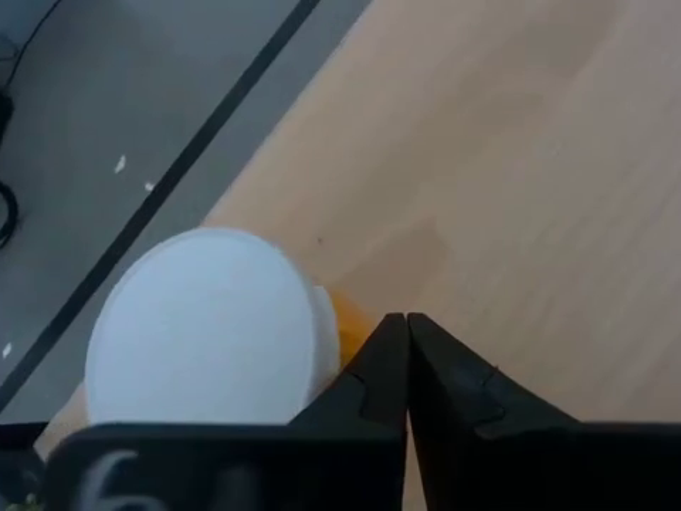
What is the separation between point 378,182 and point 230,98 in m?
1.444

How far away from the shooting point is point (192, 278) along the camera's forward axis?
90 mm

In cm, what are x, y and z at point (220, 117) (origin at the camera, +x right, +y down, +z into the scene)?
(-37.0, -43.1, 145.8)

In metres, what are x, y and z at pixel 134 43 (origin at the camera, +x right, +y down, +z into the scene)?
(-0.739, -0.763, 1.696)

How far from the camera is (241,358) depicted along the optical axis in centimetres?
8.2

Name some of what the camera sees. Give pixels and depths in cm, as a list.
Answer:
- white cap [214, 334]: 8.5 cm

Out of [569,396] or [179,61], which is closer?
[569,396]

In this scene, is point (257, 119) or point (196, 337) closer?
point (196, 337)

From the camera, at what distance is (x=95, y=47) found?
69.41 inches

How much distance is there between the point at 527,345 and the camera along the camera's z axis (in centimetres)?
11.4

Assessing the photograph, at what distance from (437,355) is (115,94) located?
186.4 cm

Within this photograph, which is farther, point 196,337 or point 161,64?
point 161,64

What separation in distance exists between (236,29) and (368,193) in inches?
63.57

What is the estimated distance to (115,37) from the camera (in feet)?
5.713

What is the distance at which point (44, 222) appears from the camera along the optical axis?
5.273ft

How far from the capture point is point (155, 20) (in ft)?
5.547

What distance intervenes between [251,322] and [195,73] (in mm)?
1658

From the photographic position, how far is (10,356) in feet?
4.891
